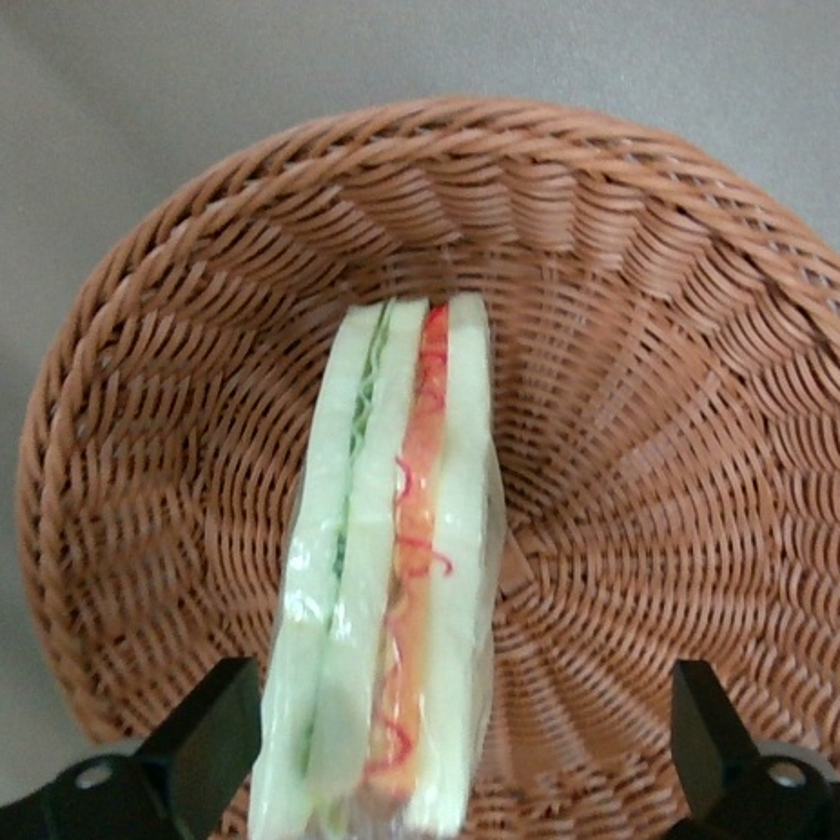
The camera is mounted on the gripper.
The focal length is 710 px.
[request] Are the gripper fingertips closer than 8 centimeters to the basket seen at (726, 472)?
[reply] no
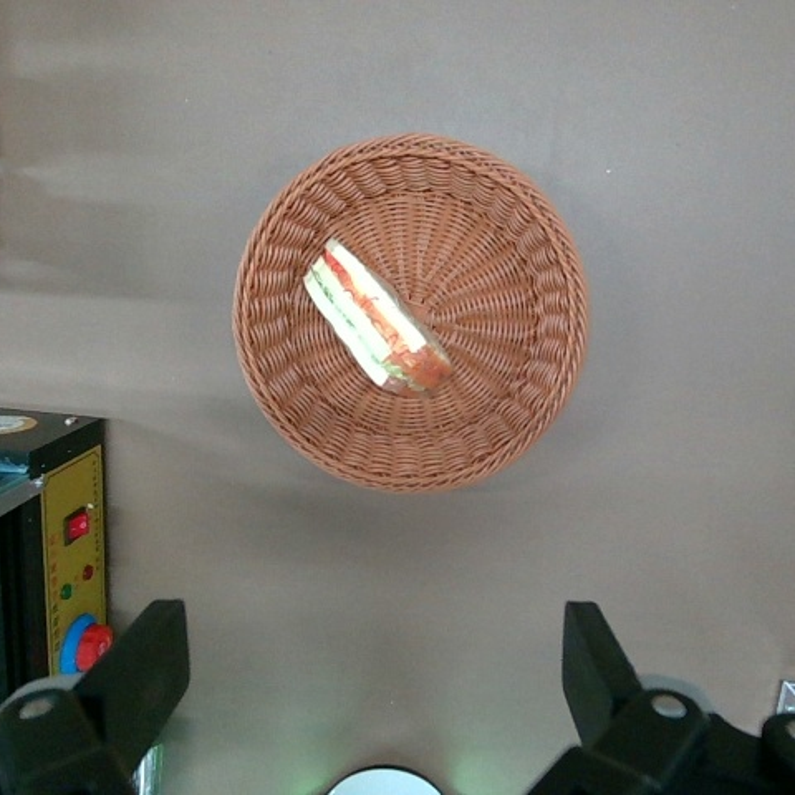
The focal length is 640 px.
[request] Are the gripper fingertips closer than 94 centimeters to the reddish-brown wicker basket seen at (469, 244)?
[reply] yes
